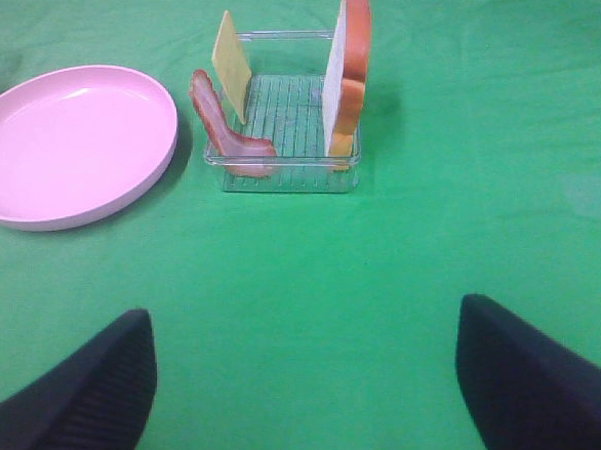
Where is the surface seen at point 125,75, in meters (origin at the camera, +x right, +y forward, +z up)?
(-0.182, 0.531, 0.156)

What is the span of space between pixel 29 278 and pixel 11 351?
2.44 inches

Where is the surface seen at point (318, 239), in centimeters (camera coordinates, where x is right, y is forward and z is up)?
(1.5, 42.8, -1.2)

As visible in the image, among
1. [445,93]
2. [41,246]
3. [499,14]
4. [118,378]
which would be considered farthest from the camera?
[499,14]

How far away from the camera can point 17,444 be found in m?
0.069

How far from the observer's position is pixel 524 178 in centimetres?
46.0

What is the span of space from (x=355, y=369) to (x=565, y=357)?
0.921 feet

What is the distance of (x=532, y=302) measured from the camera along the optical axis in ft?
1.264

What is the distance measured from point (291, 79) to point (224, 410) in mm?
358

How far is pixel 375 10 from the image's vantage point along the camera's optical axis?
63.9 cm

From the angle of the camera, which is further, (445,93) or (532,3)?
(532,3)

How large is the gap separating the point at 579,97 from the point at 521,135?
0.090m

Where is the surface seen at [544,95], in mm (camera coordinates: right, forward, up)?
(249, 527, 133)

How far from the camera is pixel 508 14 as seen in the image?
0.620 metres

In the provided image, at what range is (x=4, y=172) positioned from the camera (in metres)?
0.480

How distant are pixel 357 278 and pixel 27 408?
1.104 ft

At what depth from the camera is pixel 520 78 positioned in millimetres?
546

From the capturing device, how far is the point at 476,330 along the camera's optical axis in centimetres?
10.9

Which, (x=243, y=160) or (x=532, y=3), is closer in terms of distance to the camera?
(x=243, y=160)

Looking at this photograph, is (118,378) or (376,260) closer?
(118,378)

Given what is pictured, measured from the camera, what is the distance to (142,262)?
0.422 meters

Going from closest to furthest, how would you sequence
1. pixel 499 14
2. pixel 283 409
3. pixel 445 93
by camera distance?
pixel 283 409 < pixel 445 93 < pixel 499 14

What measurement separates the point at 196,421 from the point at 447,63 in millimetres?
446
